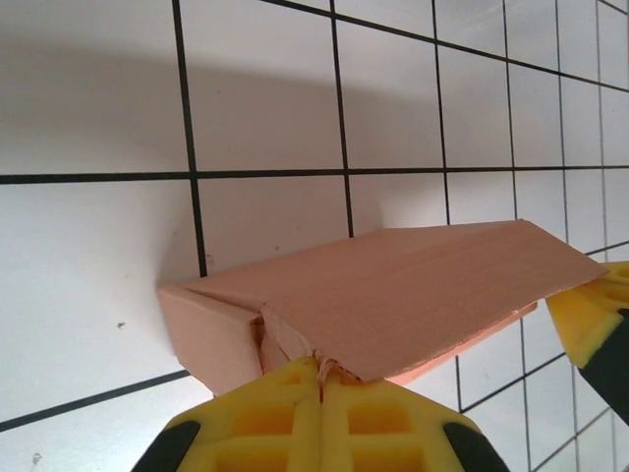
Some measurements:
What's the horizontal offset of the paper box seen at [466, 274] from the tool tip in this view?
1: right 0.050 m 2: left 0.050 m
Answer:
1
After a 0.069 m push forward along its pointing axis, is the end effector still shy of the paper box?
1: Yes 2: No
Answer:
2
